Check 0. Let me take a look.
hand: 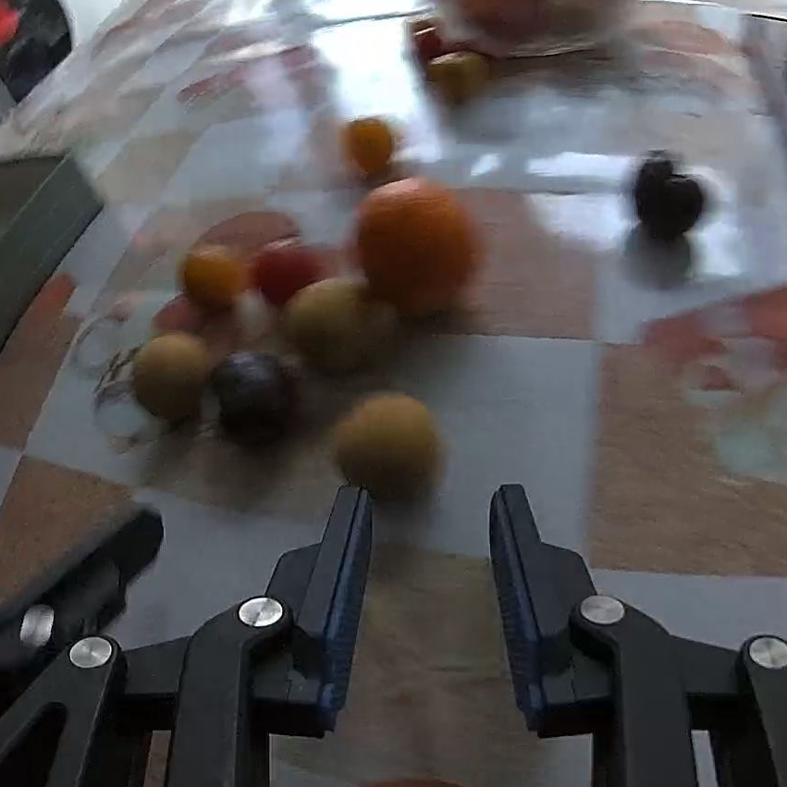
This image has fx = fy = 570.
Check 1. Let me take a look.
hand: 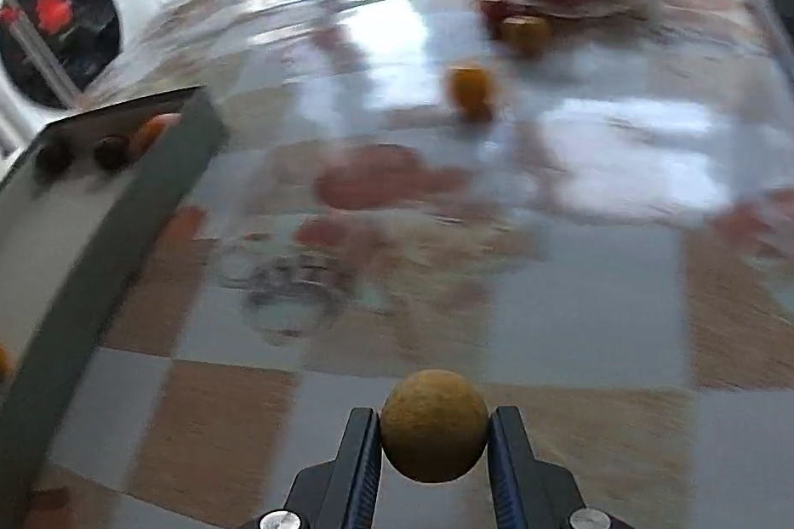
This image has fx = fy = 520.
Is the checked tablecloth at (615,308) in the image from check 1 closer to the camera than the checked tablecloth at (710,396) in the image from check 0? No.
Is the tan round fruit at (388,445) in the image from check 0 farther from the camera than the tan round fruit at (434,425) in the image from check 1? Yes.
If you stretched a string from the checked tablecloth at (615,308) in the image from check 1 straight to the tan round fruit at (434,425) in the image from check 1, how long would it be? 8.7 cm.
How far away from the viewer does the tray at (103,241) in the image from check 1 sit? 21.3 cm.
